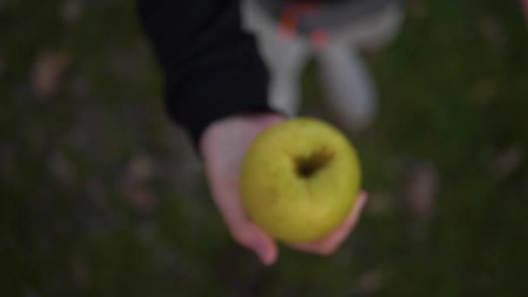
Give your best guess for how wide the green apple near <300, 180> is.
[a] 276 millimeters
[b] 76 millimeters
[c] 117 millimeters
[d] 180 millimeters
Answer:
[b]
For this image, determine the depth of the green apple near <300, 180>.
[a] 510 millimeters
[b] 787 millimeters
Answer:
[a]
